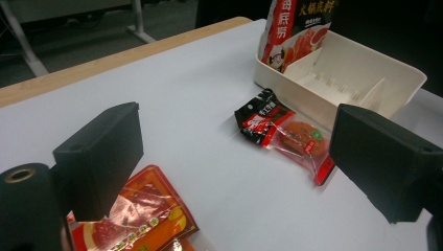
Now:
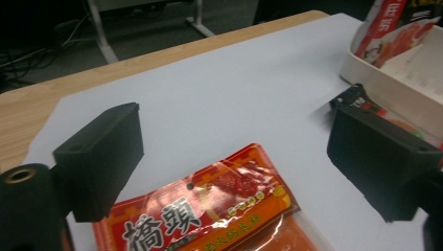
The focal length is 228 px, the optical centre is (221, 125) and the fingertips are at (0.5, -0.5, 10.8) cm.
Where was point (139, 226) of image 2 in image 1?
out of view
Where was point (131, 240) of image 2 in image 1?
out of view
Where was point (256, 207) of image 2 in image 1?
[147, 236]
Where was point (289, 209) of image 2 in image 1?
[184, 232]
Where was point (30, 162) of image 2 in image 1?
out of view
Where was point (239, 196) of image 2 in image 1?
[131, 225]
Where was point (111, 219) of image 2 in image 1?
out of view
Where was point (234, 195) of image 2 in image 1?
[125, 225]
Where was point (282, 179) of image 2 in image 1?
[181, 199]
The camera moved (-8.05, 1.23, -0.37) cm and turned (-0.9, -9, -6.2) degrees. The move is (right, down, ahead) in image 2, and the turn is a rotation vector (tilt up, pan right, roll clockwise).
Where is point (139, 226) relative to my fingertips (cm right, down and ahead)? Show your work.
Match in image 1: out of view, so can't triangulate
Depth by eye ~ 20.3 cm
Right of the camera = (x - centre x) * depth / focal length = (139 - 221) * 20.3 / 228 = -7.3 cm
Down from the camera = (y - centre y) * depth / focal length = (226 - 125) * 20.3 / 228 = 9.0 cm
From the fingertips = (right, down, depth) - fingertips = (-7.3, 9.0, 20.3) - (0.5, -0.5, 10.8) = (-7.8, 9.5, 9.5) cm
Between the fingers? no
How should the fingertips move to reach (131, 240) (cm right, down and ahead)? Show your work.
Match in image 1: out of view, so can't triangulate
Depth by eye ~ 19.4 cm
Right of the camera = (x - centre x) * depth / focal length = (131 - 221) * 19.4 / 228 = -7.7 cm
Down from the camera = (y - centre y) * depth / focal length = (240 - 125) * 19.4 / 228 = 9.8 cm
From the fingertips = (right, down, depth) - fingertips = (-7.7, 9.8, 19.4) - (0.5, -0.5, 10.8) = (-8.2, 10.3, 8.6) cm
Between the fingers? no
